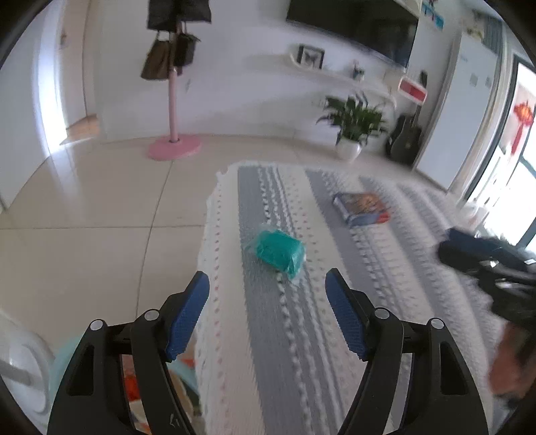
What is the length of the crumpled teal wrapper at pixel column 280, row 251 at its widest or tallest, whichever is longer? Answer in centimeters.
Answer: About 5.7cm.
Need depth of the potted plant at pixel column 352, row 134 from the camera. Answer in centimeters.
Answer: About 123.6cm.
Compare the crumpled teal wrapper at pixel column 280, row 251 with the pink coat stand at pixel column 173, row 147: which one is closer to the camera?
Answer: The crumpled teal wrapper.
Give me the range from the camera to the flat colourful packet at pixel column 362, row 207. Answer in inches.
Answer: About 11.8in.
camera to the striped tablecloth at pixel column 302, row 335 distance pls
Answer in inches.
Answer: About 6.7in.
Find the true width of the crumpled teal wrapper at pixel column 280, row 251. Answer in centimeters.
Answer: About 4.0cm.
